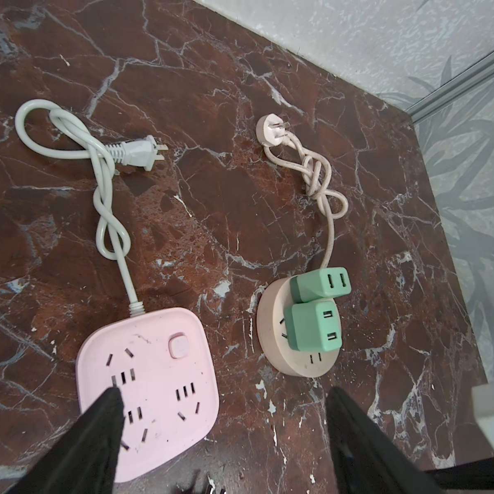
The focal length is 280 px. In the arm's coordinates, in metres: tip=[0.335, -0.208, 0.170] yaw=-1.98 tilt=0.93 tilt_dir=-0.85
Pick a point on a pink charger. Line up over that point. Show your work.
Pink charger: at (147, 355)
Going straight down, the gripper lands at: (134, 379)
Error right in the image ≈ 0.008 m
Error up in the image ≈ 0.014 m
Image right, in the arm's axes = (cos(yaw), sin(yaw)) = (cos(-1.98), sin(-1.98)) = (-0.398, -0.917)
Image up, in the arm's axes = (-sin(yaw), cos(yaw)) = (0.917, -0.398)
Move = error right * image right + error up * image up = 0.008 * (-0.398, -0.917) + 0.014 * (0.917, -0.398) = (0.010, -0.013) m
New position = tip + move = (0.335, -0.208) + (0.010, -0.013) = (0.345, -0.221) m
Length of the move = sqrt(0.010^2 + (-0.013)^2) = 0.016 m
Lined up before the move (within 0.02 m)? 0.016 < 0.02, so yes
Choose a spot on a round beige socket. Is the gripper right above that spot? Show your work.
Round beige socket: at (301, 364)
Going straight down, the gripper lands at: (134, 379)
Error right in the image ≈ 0.165 m
Error up in the image ≈ 0.006 m
Image right, in the arm's axes = (cos(yaw), sin(yaw)) = (cos(-1.98), sin(-1.98)) = (-0.398, -0.917)
Image up, in the arm's axes = (-sin(yaw), cos(yaw)) = (0.917, -0.398)
Move = error right * image right + error up * image up = 0.165 * (-0.398, -0.917) + 0.006 * (0.917, -0.398) = (-0.060, -0.154) m
New position = tip + move = (0.335, -0.208) + (-0.060, -0.154) = (0.275, -0.362) m
Length of the move = sqrt((-0.060)^2 + (-0.154)^2) = 0.165 m
Lined up (within 0.02 m)? 0.165 >= 0.02, so no
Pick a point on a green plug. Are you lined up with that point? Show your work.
Green plug: at (312, 318)
Going straight down, the gripper lands at: (134, 379)
Error right in the image ≈ 0.146 m
Error up in the image ≈ 0.044 m
Image right, in the arm's axes = (cos(yaw), sin(yaw)) = (cos(-1.98), sin(-1.98)) = (-0.398, -0.917)
Image up, in the arm's axes = (-sin(yaw), cos(yaw)) = (0.917, -0.398)
Move = error right * image right + error up * image up = 0.146 * (-0.398, -0.917) + 0.044 * (0.917, -0.398) = (-0.018, -0.151) m
New position = tip + move = (0.335, -0.208) + (-0.018, -0.151) = (0.317, -0.359) m
Length of the move = sqrt((-0.018)^2 + (-0.151)^2) = 0.152 m
Lined up (within 0.02 m)? 0.152 >= 0.02, so no
